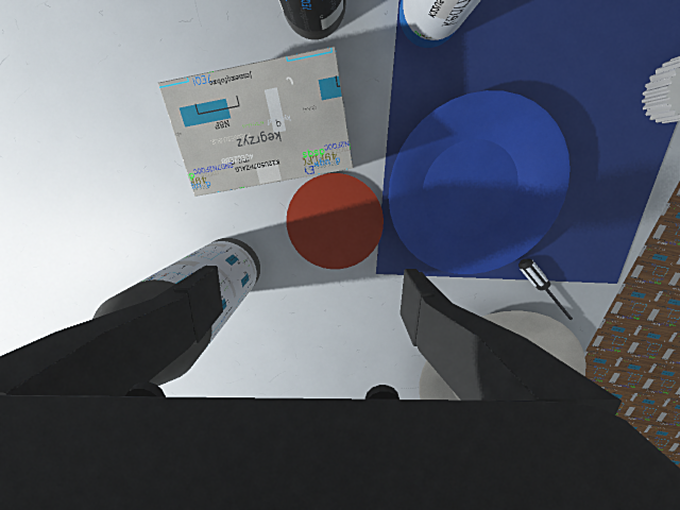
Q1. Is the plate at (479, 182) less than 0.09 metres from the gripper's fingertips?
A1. No.

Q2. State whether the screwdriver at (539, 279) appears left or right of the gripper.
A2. right

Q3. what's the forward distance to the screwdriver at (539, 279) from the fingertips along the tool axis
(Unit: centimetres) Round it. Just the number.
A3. 16

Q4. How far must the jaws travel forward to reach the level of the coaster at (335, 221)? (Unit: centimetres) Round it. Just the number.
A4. 17

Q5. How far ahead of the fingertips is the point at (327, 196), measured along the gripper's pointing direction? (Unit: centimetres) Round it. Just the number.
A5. 17

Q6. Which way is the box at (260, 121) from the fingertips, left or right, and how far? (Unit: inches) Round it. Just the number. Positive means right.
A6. -2

